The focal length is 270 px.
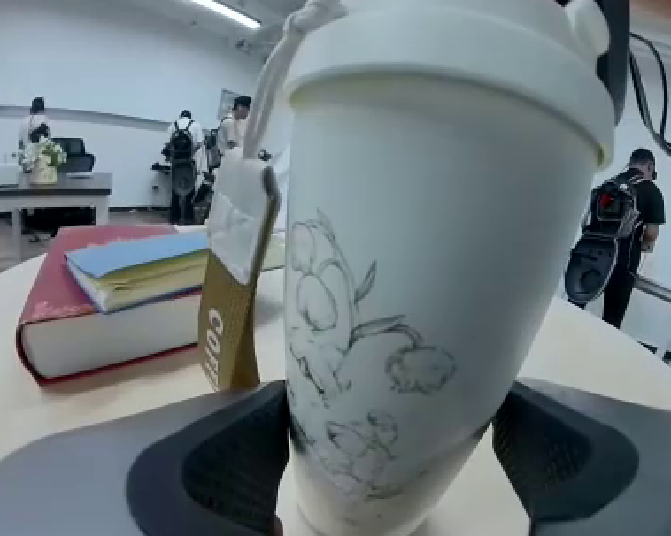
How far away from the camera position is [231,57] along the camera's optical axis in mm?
3926

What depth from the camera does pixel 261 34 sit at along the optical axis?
357.3 cm

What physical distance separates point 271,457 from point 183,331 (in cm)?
17.8

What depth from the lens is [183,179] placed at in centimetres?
336.5

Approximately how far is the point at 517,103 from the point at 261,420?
9.1 cm

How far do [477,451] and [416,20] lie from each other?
0.221 m

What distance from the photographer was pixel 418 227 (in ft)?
0.121

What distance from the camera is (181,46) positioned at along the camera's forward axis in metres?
3.302

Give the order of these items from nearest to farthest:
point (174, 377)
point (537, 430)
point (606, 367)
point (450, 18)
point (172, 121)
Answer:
point (450, 18), point (537, 430), point (174, 377), point (606, 367), point (172, 121)

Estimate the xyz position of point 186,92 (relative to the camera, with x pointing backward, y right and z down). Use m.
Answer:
(-3.717, -2.526, -2.756)

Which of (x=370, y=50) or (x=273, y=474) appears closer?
(x=370, y=50)

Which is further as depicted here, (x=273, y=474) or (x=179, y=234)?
(x=179, y=234)

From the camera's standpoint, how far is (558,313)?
396mm

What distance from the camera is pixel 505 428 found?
6.7 centimetres

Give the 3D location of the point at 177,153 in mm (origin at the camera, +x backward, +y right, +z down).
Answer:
(-3226, -2122, -1464)

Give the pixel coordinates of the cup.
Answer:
(409, 335)

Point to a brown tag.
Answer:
[232, 317]

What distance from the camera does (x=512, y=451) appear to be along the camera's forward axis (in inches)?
2.43

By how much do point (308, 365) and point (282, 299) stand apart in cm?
29.7

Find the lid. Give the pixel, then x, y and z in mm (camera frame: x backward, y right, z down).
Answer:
(445,52), at (-29, 14, -30)
